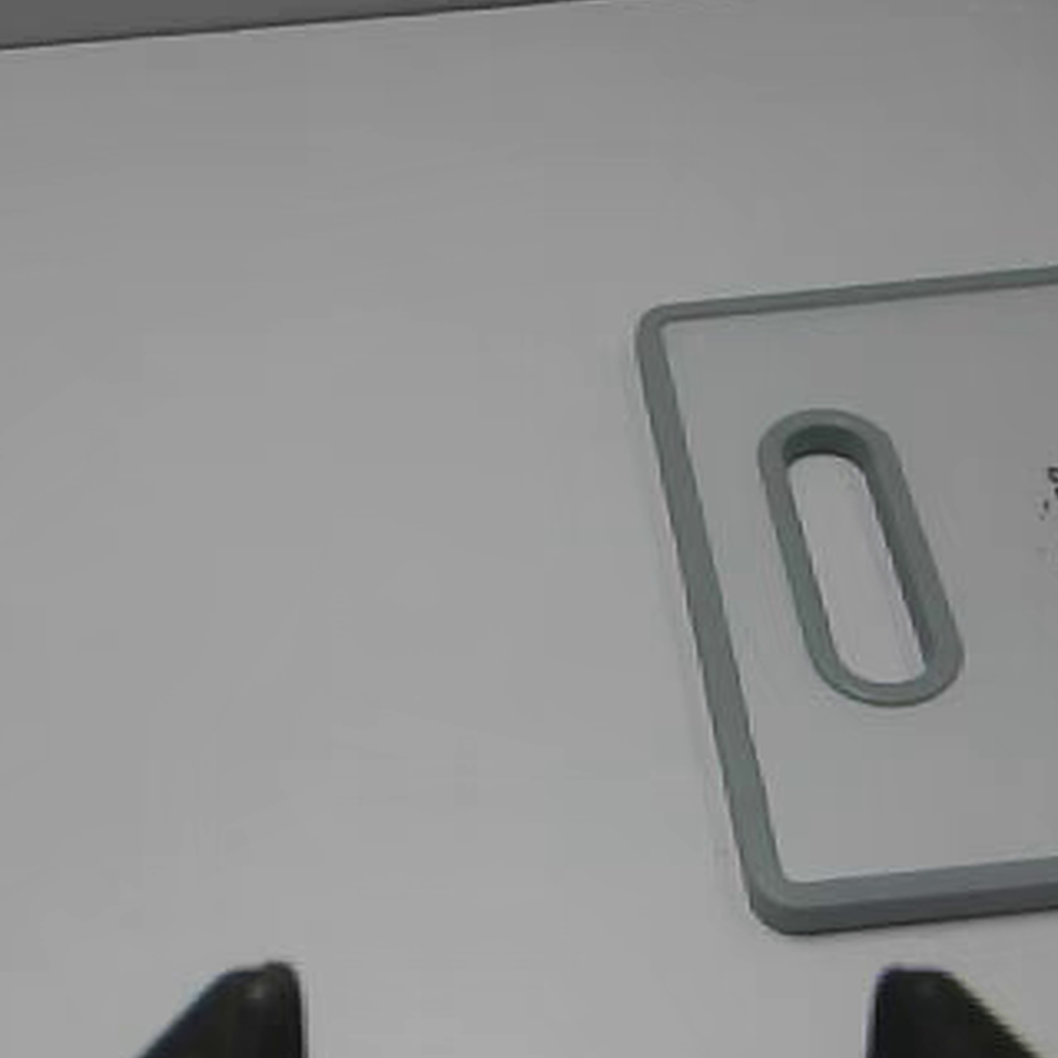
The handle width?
Roughly 0.040 m
